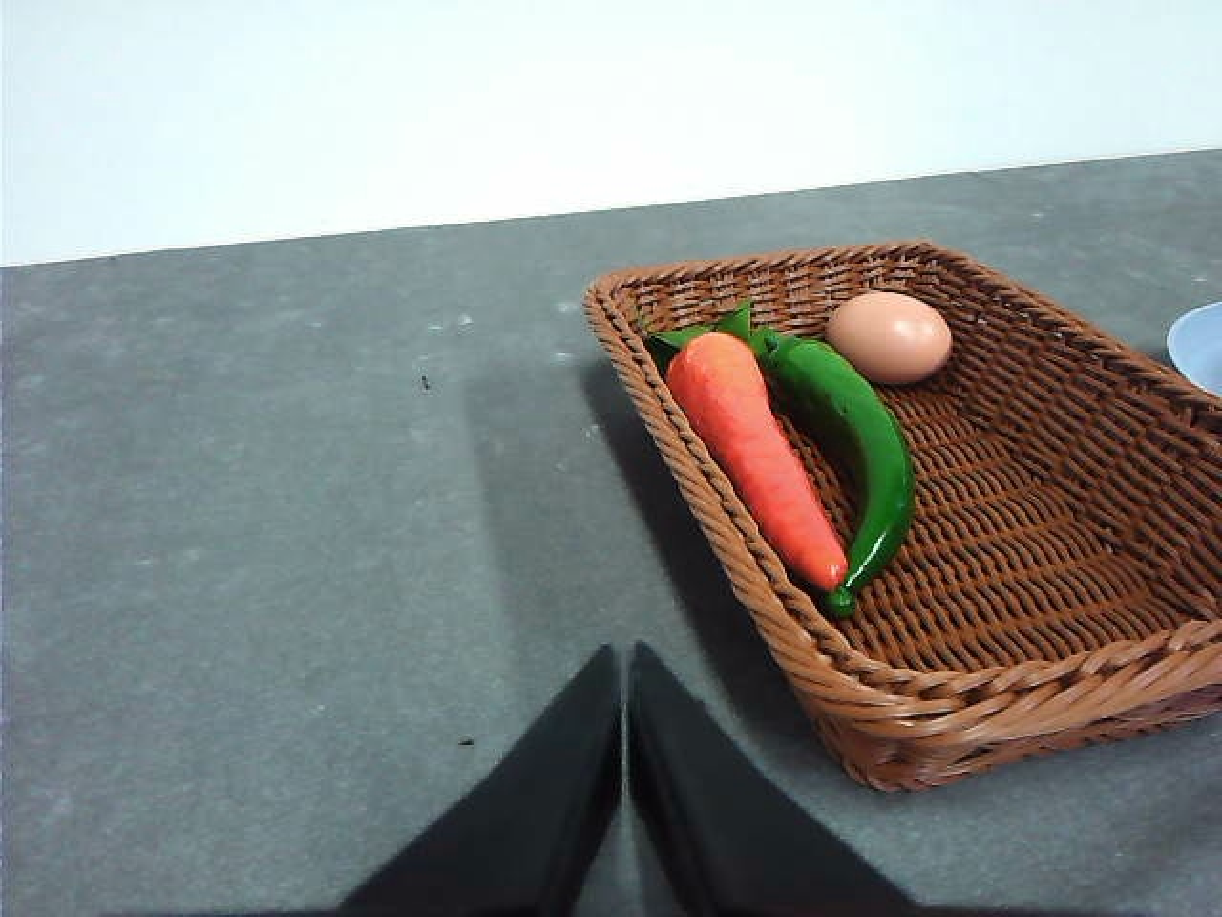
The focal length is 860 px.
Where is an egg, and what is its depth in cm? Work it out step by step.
Position in the image: (890, 335)
Opposite edges: (852, 298), (933, 373)
Apparent size = sqrt((933 - 852)**2 + (373 - 298)**2) = 110 px
Actual size ~ 5.4 cm
Distance from the camera = focal length * actual size / apparent size = 860 * 5.4 / 110 = 42.2 cm
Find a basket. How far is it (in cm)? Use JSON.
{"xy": [993, 688], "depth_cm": 19.4}
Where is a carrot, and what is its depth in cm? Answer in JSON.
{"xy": [757, 453], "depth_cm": 32.1}
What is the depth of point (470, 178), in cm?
71.1
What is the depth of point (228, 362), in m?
0.50
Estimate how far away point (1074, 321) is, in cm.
36.8
